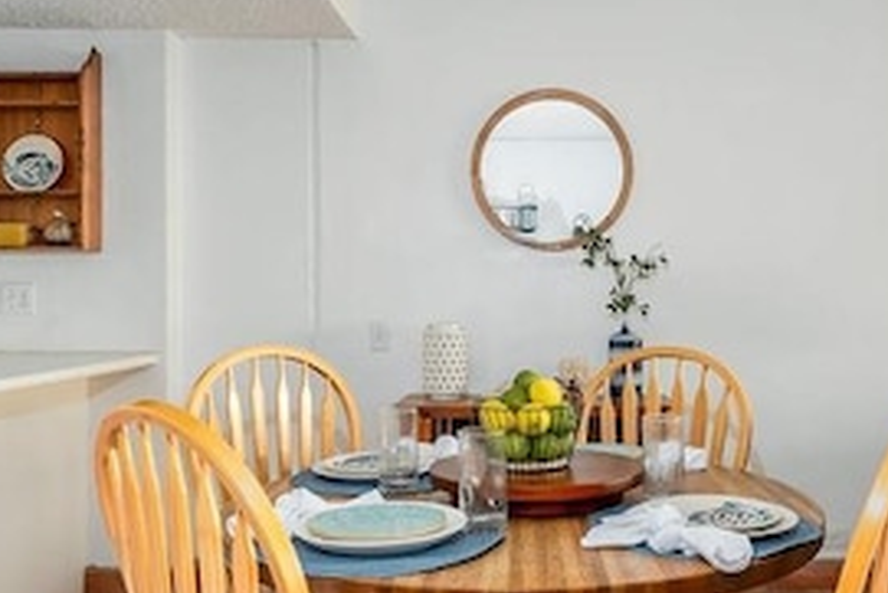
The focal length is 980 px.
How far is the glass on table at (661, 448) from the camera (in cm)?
182.0
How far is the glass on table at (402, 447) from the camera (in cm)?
179.8
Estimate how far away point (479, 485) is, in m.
1.570
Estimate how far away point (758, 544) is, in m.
1.509
